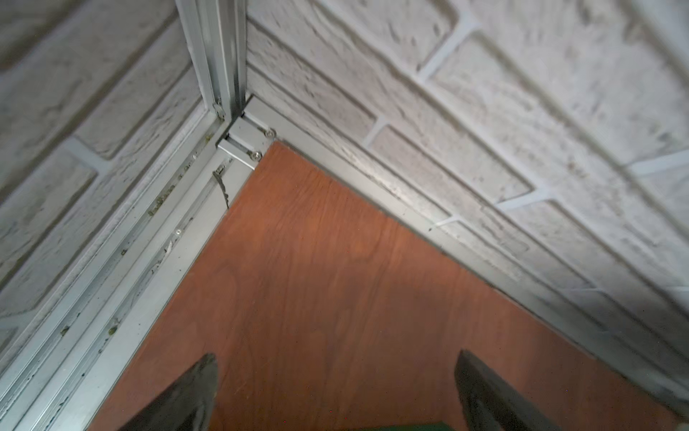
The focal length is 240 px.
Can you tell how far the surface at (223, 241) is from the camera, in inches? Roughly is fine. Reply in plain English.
Relative to the camera, the surface at (223, 241) sits at a depth of 9 inches.
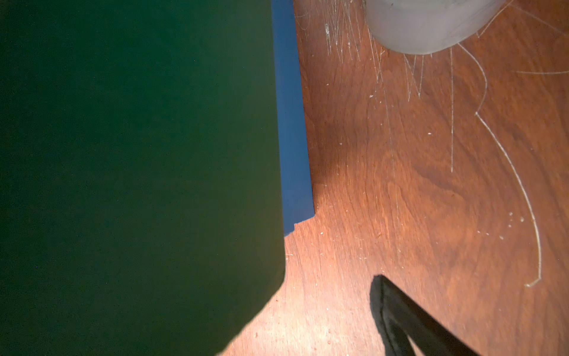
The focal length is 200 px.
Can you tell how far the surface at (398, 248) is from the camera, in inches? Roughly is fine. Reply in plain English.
Relative to the camera, the surface at (398, 248) sits at a depth of 6 inches.
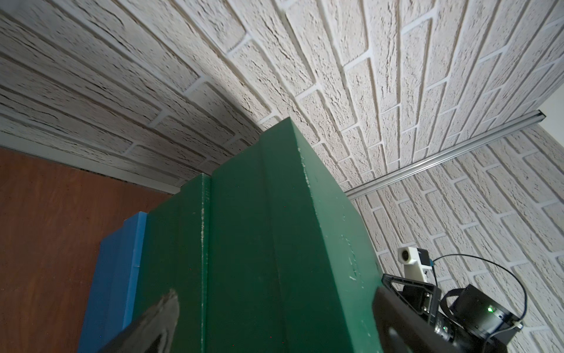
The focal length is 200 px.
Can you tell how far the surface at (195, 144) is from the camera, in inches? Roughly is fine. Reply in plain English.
Relative to the camera, the surface at (195, 144) sits at a depth of 16 inches.
